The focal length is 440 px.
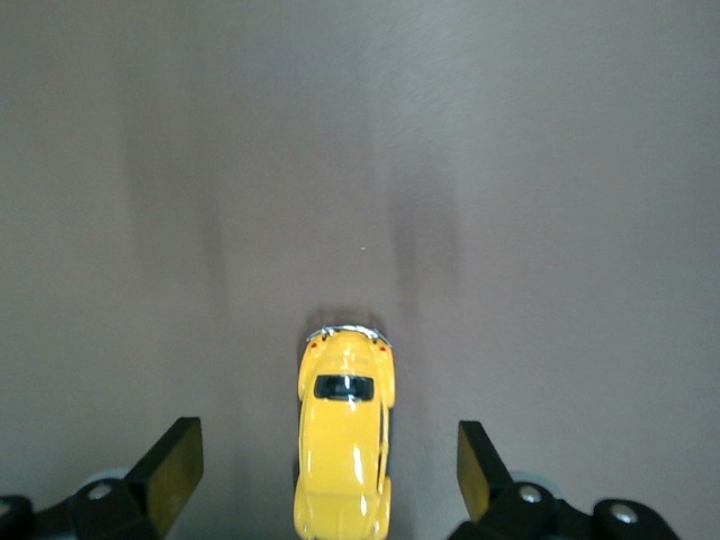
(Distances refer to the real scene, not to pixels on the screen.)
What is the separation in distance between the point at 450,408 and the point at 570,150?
0.468ft

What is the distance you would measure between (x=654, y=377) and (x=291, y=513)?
0.20 m

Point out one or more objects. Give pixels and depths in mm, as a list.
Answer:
- yellow beetle car (345, 440): 183 mm

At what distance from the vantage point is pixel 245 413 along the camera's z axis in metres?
0.23

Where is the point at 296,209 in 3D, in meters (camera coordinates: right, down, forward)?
(-0.033, -0.031, 0.219)

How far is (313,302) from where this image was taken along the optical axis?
22.3 cm

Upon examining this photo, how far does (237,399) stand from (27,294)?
125 millimetres

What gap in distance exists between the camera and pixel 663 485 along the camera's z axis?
22.4 cm

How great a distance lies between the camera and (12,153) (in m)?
0.22

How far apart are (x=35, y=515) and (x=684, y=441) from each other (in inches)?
10.73

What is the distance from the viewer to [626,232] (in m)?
0.21

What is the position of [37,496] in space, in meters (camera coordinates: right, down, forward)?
(-0.179, 0.124, 0.238)

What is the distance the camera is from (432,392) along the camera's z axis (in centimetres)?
22.4

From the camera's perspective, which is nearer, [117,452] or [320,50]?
[320,50]

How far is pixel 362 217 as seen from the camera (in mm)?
218

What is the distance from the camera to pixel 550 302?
21.8 cm
